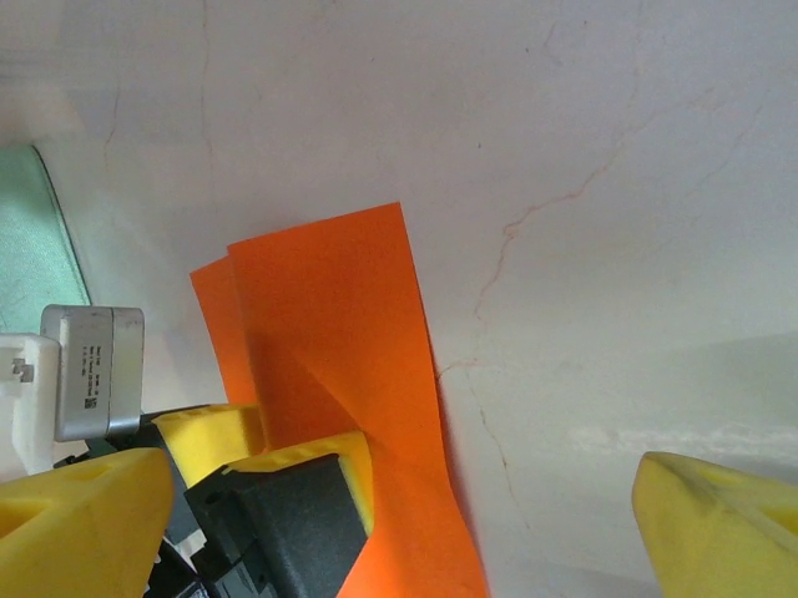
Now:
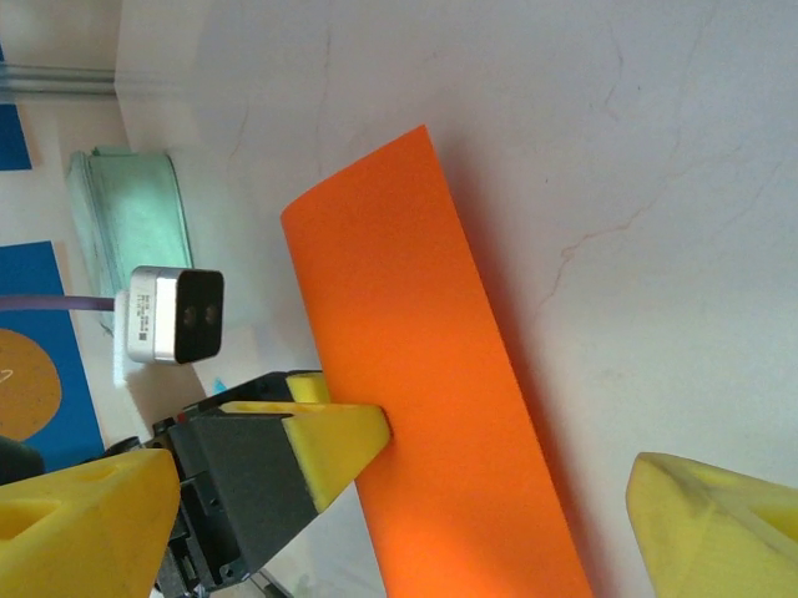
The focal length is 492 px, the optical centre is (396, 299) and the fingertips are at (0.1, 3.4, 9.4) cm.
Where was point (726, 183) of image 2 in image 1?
[697, 134]
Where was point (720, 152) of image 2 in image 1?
[687, 97]
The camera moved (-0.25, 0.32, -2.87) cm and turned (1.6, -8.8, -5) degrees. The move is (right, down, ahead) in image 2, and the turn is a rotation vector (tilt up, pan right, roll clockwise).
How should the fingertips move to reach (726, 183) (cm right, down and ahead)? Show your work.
In image 1: (697, 134)
Lens distortion: small
Corrected for the turn = (697, 134) rotated by (-1.6, 8.8, 5) degrees = (824, 164)
Shift in x = 824 - 726 = 98 px
Pixels from centre = 824 - 396 = 428 px
Depth = (focal length · move right - pixels from centre · move ahead) / shift = (492 · (-0.25) - 428 · (-2.87)) / 98 = (-123 - (-1228.36)) / 98 = 1105.36 / 98 = 11.3 cm
Right of the camera = (x - centre x) · depth / focal length = (726 - 396) · 11.3 / 492 = 7.6 cm
Down from the camera = (y - centre y) · depth / focal length = (183 - 299) · 11.3 / 492 = -2.7 cm
From the fingertips = (right, down, depth) - fingertips = (7.6, -2.7, 11.3) - (0.1, 3.4, 9.4) = (7.5, -6.1, 1.9) cm
Is that point where the fingertips would close? no
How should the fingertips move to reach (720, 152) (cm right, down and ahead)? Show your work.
In image 1: (687, 97)
Lens distortion: small
Corrected for the turn = (687, 97) rotated by (-1.6, 8.8, 5) degrees = (815, 123)
Shift in x = 815 - 720 = 95 px
Pixels from centre = 815 - 396 = 419 px
Depth = (focal length · move right - pixels from centre · move ahead) / shift = (492 · (-0.25) - 419 · (-2.87)) / 95 = (-123 - (-1202.53)) / 95 = 1079.53 / 95 = 11.4 cm
Right of the camera = (x - centre x) · depth / focal length = (720 - 396) · 11.4 / 492 = 7.5 cm
Down from the camera = (y - centre y) · depth / focal length = (152 - 299) · 11.4 / 492 = -3.4 cm
From the fingertips = (right, down, depth) - fingertips = (7.5, -3.4, 11.4) - (0.1, 3.4, 9.4) = (7.4, -6.8, 2.0) cm
Is that point where the fingertips would close? no
